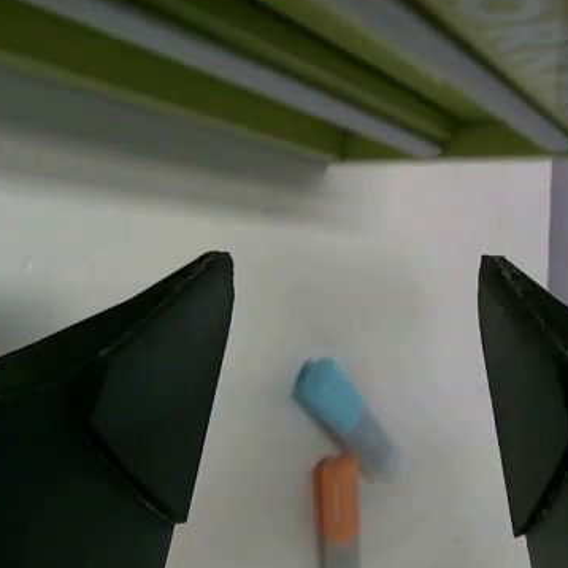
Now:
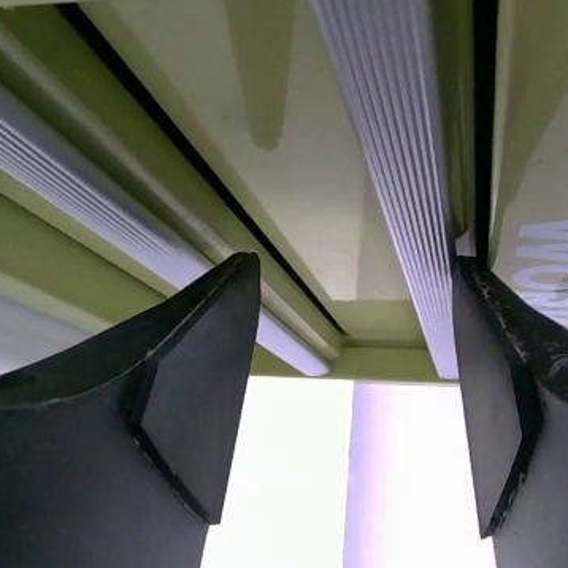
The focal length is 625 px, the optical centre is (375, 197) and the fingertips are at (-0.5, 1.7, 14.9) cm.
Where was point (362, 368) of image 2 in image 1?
[475, 147]
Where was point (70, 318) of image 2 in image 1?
[165, 111]
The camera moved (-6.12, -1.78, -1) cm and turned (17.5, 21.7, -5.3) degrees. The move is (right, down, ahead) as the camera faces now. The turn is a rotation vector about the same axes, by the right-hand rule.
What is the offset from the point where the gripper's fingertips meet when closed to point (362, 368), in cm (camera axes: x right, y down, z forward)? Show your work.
Match in image 1: (475, 147)
Lens distortion: small
With the camera's turn undone = (475, 147) rotated by (-17.5, -21.7, 5.3) degrees = (228, 342)
Disparity in x = 228 − 362 = -134 px
Pixels from centre = 228 − 375 = -147 px
Depth = (focal length × move right − pixels from centre × move ahead) ÷ disparity = (625 × (-6.12) − (-147) × (-1)) ÷ (-134) = (-3825 − 147) ÷ (-134) = -3972 ÷ (-134) = 29.6 cm
Right of the camera = (x − centre x) × depth ÷ focal length = (362 − 375) × 29.6 ÷ 625 = -0.6 cm
Down from the camera = (y − centre y) × depth ÷ focal length = (368 − 197) × 29.6 ÷ 625 = 8.1 cm
From the fingertips = (right, down, depth) − fingertips = (-0.6, 8.1, 29.6) − (-0.5, 1.7, 14.9) = (-0.1, 6.4, 14.7) cm
Between the fingers? no
